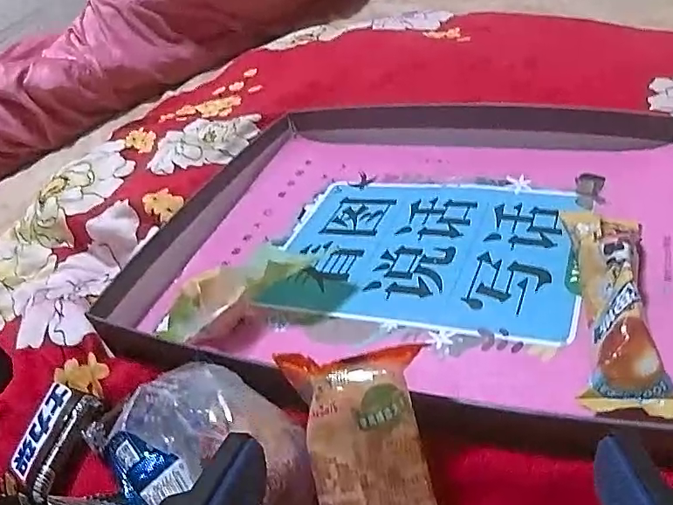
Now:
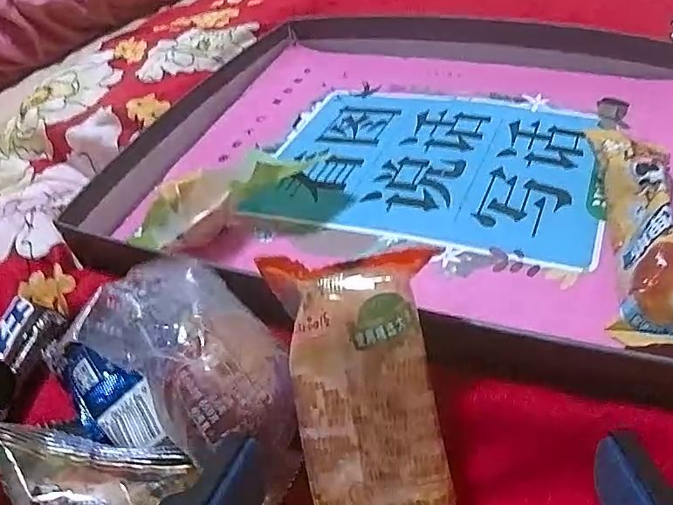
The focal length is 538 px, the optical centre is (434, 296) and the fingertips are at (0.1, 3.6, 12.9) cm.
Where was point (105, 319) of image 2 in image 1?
[146, 410]
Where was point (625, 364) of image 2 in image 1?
[593, 428]
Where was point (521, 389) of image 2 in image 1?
[504, 454]
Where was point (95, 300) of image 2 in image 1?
[136, 396]
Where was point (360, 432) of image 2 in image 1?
[367, 497]
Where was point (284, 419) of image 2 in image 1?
[304, 484]
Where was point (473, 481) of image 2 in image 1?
out of view
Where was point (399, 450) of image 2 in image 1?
out of view
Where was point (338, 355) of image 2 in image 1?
[346, 434]
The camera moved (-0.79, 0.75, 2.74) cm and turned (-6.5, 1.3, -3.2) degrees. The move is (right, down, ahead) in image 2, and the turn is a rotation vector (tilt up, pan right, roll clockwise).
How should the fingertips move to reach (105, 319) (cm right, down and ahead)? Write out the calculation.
Same point in image 1: (146, 410)
Lens distortion: too large to triangulate
Depth ≈ 11.8 cm
Right of the camera ≈ -8.4 cm
Down from the camera ≈ 0.6 cm
From the fingertips = (right, down, depth) − fingertips = (-8.4, 0.6, 11.8) − (0.1, 3.6, 12.9) = (-8.5, -3.0, -1.1) cm
Between the fingers? no
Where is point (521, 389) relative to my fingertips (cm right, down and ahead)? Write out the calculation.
Same point in image 1: (504, 454)
Lens distortion: small
Without the rotation = (504, 454) rotated by (6.5, -1.3, 3.2) degrees = (483, 392)
Parallax in x = 483 − 521 = -38 px
Pixels from centre = 483 − 434 = 49 px
Depth = (focal length × move right − pixels from centre × move ahead) / parallax = (538 × (-0.79) − 49 × 2.74) / (-38) = (-425.02 − 134.26) / (-38) = -559.28 / (-38) = 14.7 cm
Right of the camera = (x − centre x) × depth / focal length = (521 − 434) × 14.7 / 538 = 2.4 cm
Down from the camera = (y − centre y) × depth / focal length = (389 − 296) × 14.7 / 538 = 2.5 cm
From the fingertips = (right, down, depth) − fingertips = (2.4, 2.5, 14.7) − (0.1, 3.6, 12.9) = (2.3, -1.1, 1.8) cm
Between the fingers? no
